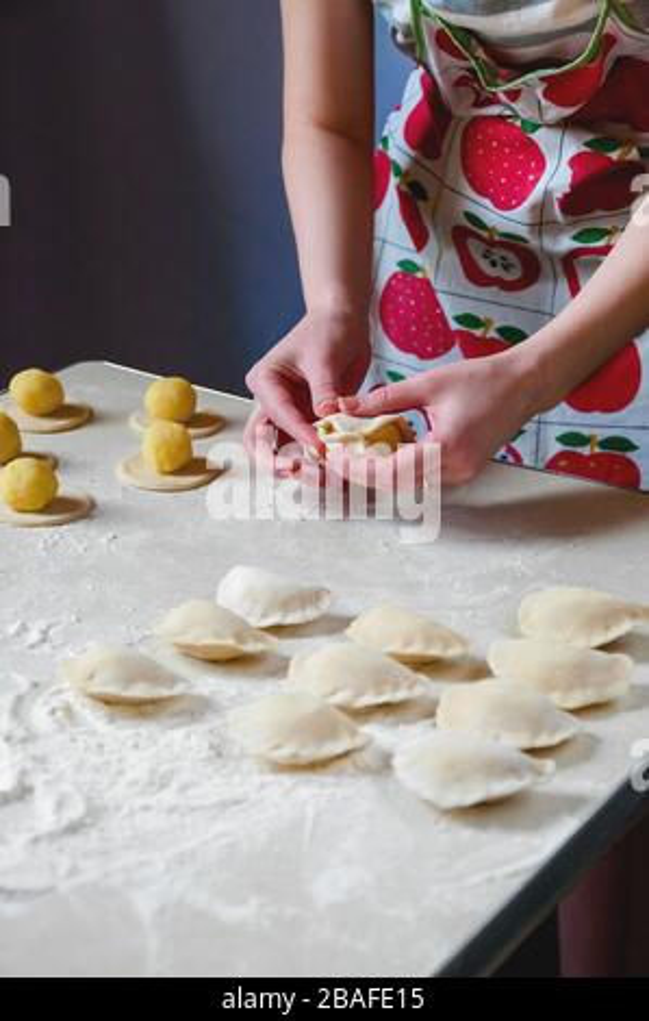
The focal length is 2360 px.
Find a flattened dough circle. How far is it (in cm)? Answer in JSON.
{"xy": [166, 483], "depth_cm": 163.3}
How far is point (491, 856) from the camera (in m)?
1.25
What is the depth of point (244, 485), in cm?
163.9
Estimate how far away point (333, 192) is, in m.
1.79
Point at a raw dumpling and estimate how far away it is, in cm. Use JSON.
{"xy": [465, 770], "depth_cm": 128.6}
